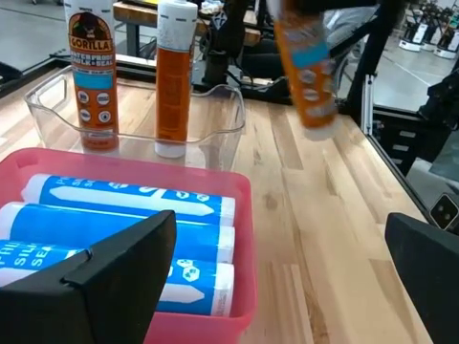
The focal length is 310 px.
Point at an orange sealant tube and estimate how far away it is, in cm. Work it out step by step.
Pixel: (99, 82)
Edges: (73, 75), (114, 73)
Size in the image = √((114 − 73)² + (75 − 73)²) = 41 px
Real size ≈ 4.8 cm
Depth = focal length × real size / size in the image = 310 × 4.8 / 41 = 36.3 cm
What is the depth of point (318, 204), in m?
0.470
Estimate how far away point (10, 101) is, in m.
0.553
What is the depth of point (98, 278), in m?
0.063
